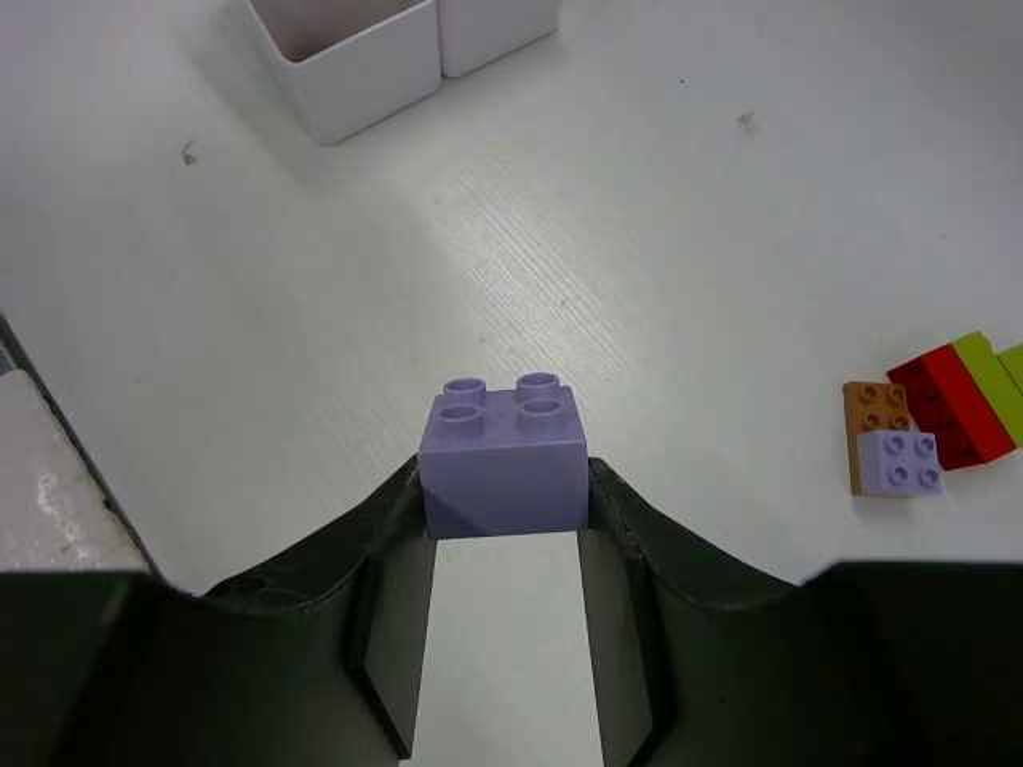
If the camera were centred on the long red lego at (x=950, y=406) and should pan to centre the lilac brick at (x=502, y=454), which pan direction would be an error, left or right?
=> right
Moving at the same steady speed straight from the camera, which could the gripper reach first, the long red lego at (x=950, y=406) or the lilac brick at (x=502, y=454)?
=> the lilac brick
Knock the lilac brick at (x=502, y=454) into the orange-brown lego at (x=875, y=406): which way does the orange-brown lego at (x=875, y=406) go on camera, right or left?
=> right
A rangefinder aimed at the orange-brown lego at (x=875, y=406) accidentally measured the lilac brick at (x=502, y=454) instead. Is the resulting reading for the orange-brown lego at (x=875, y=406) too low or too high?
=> too low
